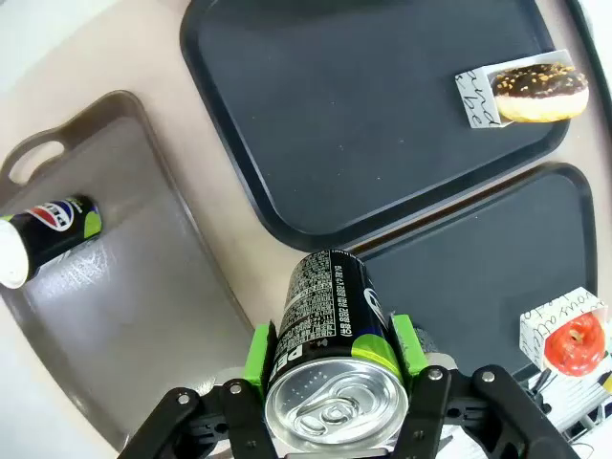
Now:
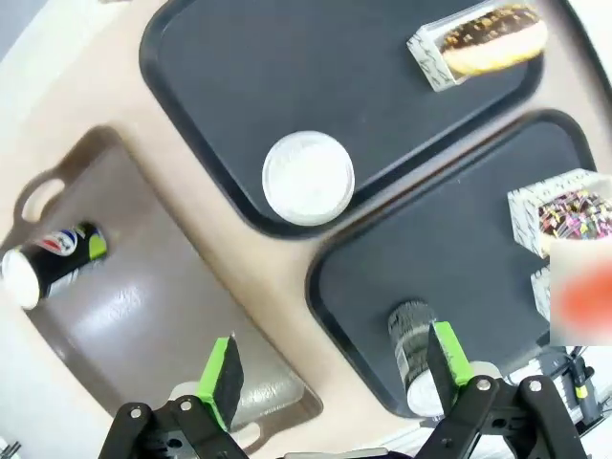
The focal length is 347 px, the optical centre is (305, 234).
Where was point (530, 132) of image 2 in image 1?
[545, 182]
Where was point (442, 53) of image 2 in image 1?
[495, 95]
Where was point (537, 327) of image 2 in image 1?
[518, 363]
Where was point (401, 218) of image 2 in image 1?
[416, 244]
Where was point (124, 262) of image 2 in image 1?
[118, 245]
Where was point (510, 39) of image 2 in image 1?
[561, 99]
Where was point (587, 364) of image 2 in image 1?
[545, 401]
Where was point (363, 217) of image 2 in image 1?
[381, 238]
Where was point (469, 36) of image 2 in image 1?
[526, 87]
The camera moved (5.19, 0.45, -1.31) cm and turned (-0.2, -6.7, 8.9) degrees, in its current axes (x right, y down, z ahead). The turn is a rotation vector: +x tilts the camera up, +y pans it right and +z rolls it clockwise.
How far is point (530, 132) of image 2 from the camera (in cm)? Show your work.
Match in image 1: (545, 182)
Lens distortion: too large to triangulate
Depth by eye ≈ 28.3 cm
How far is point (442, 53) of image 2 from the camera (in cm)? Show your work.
Match in image 1: (495, 95)
Lens distortion: too large to triangulate
Depth by eye ≈ 22.2 cm
